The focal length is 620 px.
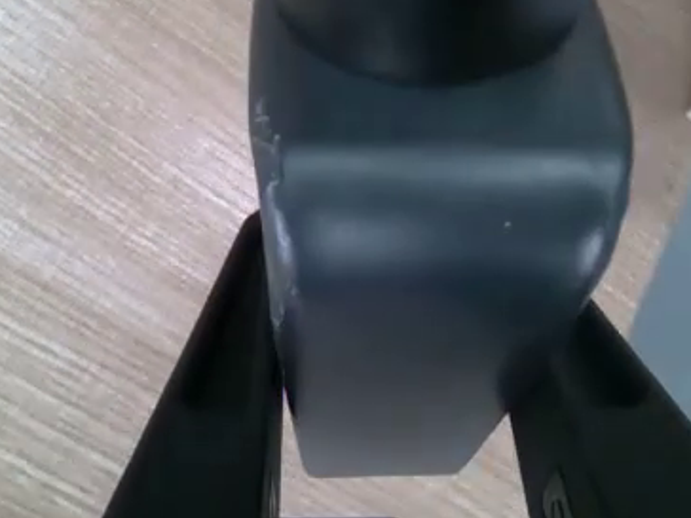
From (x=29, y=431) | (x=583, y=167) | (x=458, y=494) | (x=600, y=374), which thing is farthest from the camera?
(x=458, y=494)

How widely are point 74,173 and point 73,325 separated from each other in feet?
0.175

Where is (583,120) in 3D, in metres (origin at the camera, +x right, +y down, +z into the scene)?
(0.024, -0.014, 0.062)

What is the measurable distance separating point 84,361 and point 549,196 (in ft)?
0.616

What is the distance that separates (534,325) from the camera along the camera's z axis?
0.074 metres

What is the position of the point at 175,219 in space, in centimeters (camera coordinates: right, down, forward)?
(-6.2, -1.5, 22.3)

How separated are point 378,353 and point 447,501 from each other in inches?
7.25

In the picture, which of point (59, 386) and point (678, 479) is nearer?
point (678, 479)

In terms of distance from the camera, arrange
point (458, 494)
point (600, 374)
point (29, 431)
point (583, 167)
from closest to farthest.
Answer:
1. point (583, 167)
2. point (600, 374)
3. point (29, 431)
4. point (458, 494)

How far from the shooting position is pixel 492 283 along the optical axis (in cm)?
6.7

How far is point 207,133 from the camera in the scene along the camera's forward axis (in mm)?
230

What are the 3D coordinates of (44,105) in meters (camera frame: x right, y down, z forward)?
(-0.107, -0.055, 0.214)

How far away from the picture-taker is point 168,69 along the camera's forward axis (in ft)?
0.750

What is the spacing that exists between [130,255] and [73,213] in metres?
0.024

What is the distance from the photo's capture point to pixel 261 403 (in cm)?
8.0

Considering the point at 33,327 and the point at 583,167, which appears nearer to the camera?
the point at 583,167

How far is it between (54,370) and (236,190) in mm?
89

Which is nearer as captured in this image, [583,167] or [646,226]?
[583,167]

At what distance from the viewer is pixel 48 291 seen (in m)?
0.207

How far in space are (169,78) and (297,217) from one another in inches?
7.43

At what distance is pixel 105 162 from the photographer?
0.715 ft

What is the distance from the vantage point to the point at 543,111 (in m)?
0.061

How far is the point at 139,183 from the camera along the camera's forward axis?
221 mm
